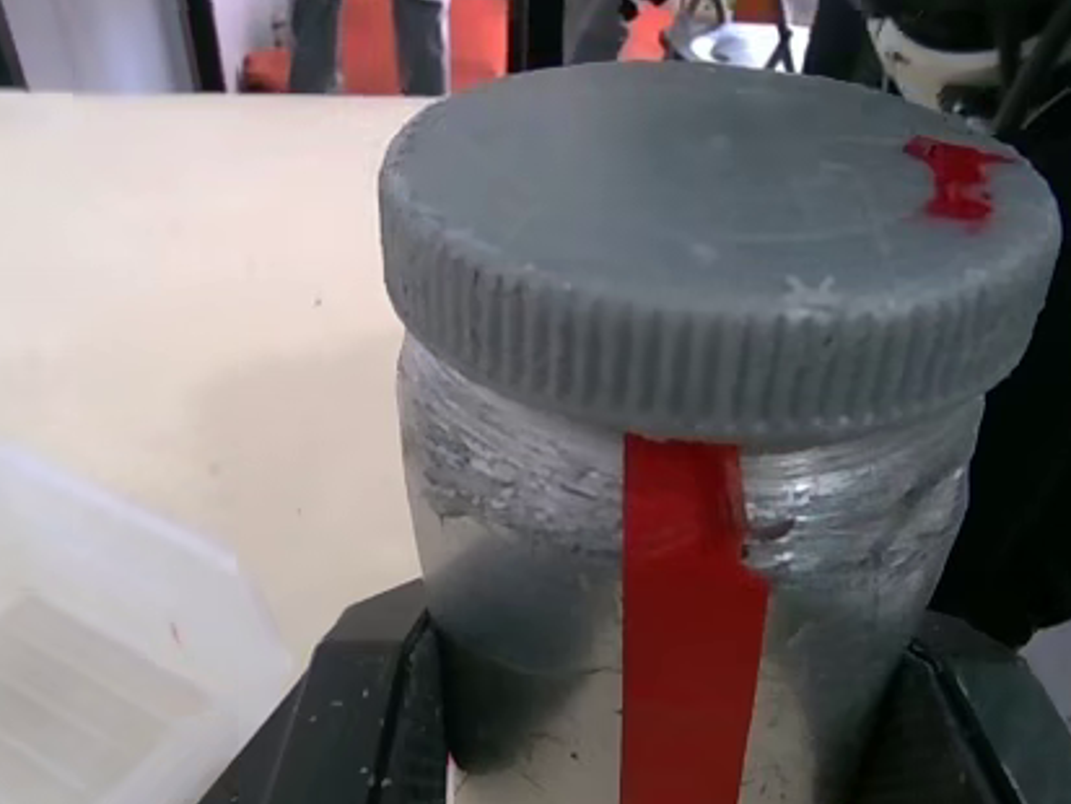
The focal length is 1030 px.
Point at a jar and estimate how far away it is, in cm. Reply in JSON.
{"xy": [717, 304], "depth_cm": 5.7}
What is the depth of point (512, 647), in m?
0.07
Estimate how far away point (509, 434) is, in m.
0.07
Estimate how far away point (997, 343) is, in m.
0.06
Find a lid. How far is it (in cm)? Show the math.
Pixel: (649, 250)
Endpoints: (384, 236), (1050, 268)
Span in pixels = √((1050 − 384)² + (268 − 236)²) = 667 px
True span ≈ 4.2 cm
Depth = focal length × true span ÷ span in pixels = 1030 × 4.2 ÷ 667 = 6.5 cm
